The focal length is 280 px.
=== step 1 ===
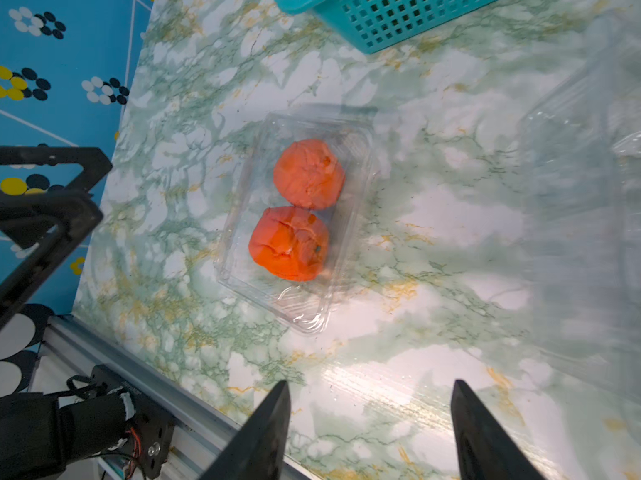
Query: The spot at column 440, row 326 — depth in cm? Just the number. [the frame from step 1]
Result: 22.7
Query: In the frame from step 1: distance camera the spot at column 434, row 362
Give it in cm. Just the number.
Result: 22.5
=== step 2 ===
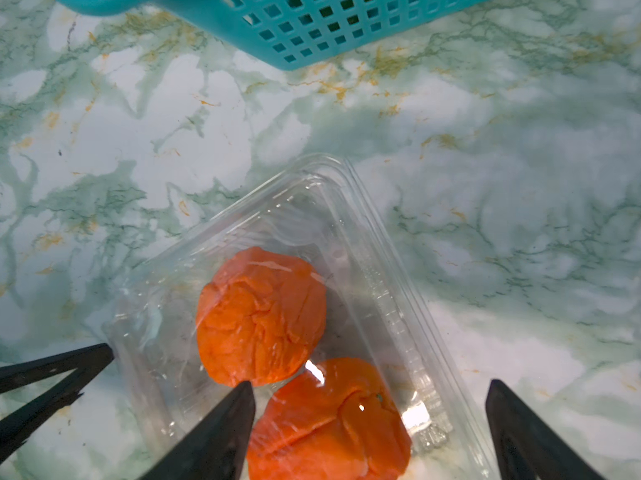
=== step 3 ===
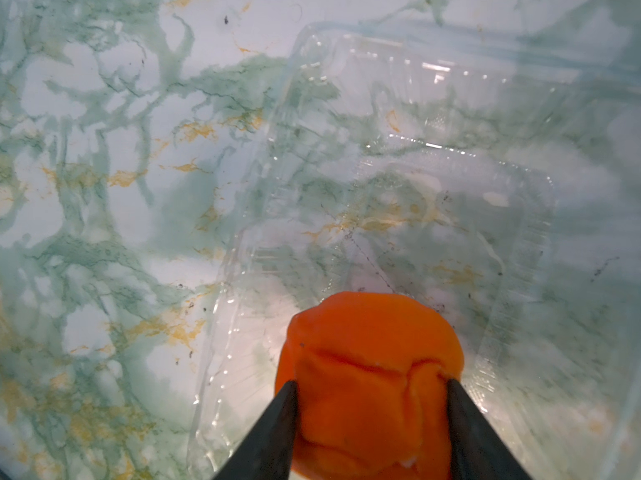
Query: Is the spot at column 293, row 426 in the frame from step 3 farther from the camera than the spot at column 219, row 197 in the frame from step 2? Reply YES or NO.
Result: NO
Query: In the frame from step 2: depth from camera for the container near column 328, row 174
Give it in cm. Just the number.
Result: 18.5
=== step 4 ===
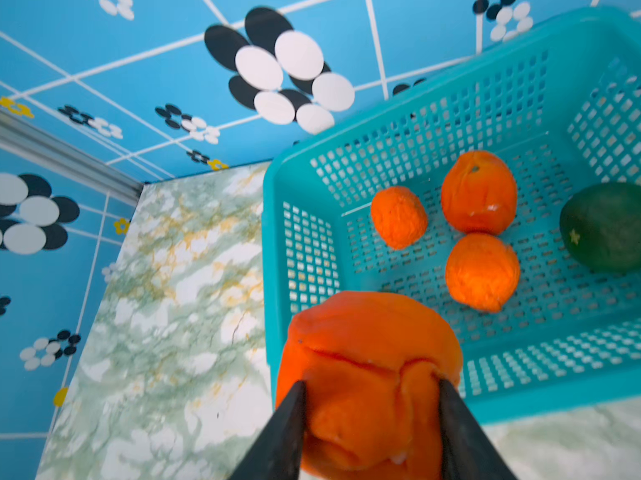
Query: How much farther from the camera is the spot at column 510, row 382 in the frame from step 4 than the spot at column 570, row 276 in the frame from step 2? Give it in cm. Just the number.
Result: 3.3
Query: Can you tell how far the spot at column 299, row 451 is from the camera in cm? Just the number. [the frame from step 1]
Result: 28.0
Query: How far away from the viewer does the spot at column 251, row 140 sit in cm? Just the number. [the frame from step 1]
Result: 38.9
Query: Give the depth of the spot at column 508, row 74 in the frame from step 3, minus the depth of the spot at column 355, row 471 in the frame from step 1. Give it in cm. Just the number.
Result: -12.2
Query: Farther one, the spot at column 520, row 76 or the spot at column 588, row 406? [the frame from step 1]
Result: spot at column 520, row 76
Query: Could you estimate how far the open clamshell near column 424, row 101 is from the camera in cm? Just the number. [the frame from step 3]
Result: 14.1
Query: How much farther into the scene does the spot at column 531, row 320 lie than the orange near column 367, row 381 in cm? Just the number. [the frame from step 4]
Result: 15.1
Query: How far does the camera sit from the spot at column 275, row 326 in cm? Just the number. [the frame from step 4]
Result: 24.4
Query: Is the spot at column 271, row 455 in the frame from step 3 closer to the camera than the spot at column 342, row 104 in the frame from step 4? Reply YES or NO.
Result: YES
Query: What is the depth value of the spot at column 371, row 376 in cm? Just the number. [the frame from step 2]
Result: 14.5
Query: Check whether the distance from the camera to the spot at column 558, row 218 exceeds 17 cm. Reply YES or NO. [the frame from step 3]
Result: NO
